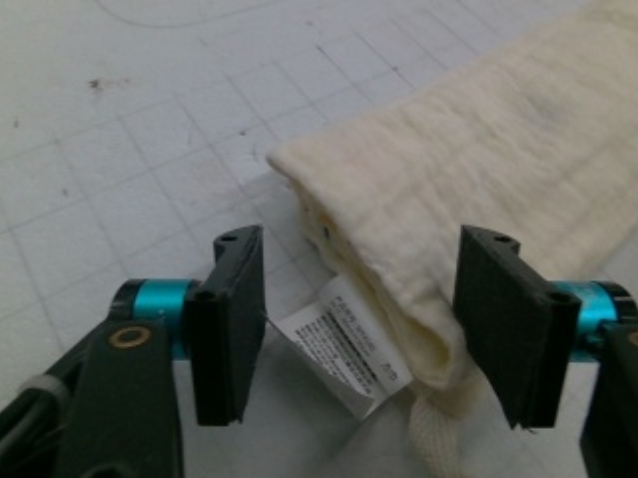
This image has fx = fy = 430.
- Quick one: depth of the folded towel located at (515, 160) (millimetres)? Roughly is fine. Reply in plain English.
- Approximately 128 mm.
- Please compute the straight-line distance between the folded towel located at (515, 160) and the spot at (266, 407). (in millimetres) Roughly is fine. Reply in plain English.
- Estimated: 99 mm.
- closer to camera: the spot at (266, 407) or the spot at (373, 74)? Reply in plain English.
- I'd say the spot at (266, 407).
